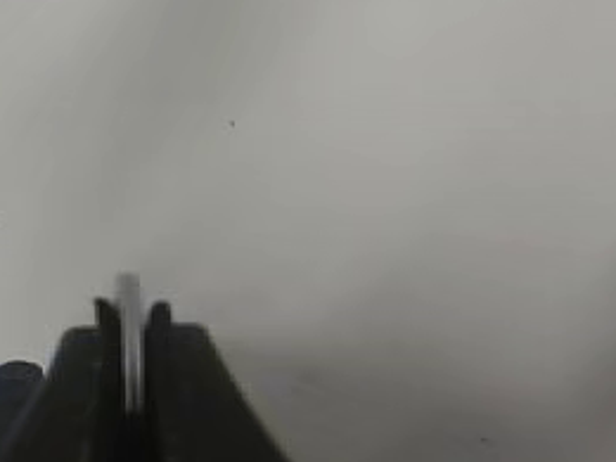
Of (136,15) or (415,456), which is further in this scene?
(136,15)

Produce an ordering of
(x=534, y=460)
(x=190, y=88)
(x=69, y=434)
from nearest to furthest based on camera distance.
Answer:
(x=69, y=434), (x=534, y=460), (x=190, y=88)

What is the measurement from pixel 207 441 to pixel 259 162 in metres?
0.19

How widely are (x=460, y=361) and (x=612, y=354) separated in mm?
29

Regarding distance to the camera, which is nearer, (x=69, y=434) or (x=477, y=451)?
(x=69, y=434)

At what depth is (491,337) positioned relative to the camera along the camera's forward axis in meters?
0.24

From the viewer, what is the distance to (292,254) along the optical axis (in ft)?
0.88

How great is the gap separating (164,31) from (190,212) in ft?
0.18

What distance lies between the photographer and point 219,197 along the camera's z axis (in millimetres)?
284

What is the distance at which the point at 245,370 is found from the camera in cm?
26.5

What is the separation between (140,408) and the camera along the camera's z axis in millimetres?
99

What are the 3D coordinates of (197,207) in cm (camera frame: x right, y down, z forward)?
(-2.7, -0.6, 28.7)

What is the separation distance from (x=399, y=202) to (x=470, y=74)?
32mm

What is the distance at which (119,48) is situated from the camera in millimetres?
317

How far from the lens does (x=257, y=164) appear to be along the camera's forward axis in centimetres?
28.2

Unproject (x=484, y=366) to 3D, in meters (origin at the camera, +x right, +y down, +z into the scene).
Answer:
(0.034, 0.026, 0.239)

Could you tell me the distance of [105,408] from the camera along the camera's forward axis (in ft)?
0.32

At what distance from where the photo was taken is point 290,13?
0.955 ft

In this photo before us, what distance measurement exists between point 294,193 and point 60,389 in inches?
6.98

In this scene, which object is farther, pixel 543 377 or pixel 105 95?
pixel 105 95

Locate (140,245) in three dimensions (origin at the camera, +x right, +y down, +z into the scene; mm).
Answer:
(-42, 4, 292)

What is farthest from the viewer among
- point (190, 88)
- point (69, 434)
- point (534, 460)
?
point (190, 88)

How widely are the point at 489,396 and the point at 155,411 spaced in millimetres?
149
